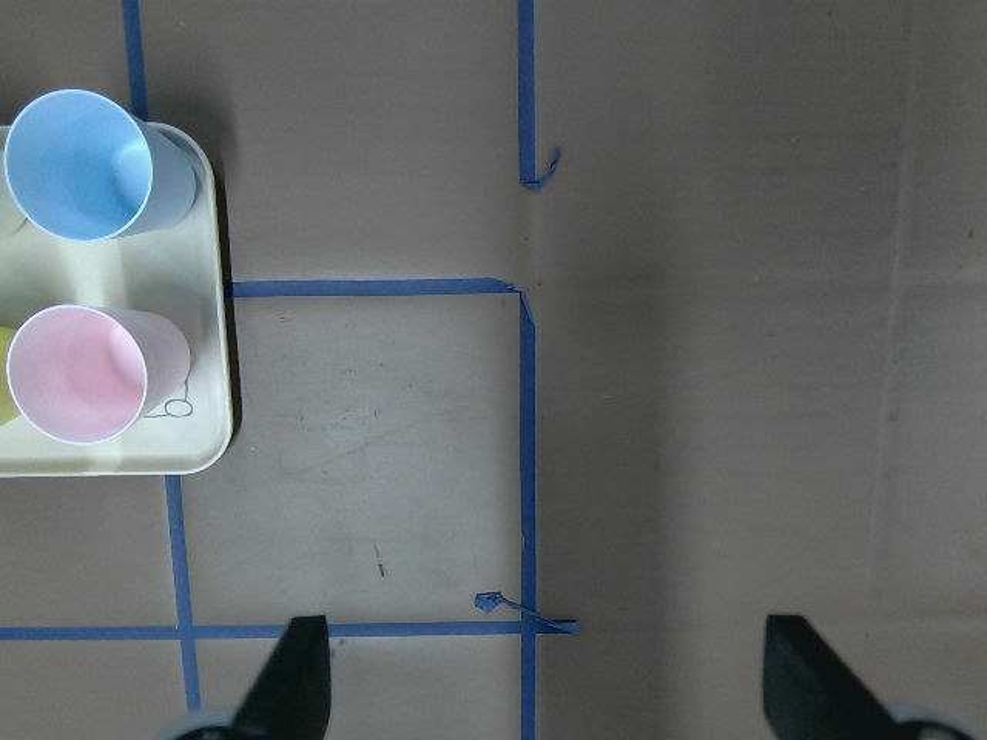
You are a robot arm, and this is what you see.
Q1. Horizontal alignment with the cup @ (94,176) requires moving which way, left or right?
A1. left

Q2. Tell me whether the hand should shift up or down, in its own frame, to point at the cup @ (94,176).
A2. up

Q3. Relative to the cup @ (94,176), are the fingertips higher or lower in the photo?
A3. lower

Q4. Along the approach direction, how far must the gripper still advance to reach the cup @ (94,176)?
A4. 11.4 inches

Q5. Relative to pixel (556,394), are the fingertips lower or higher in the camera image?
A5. lower

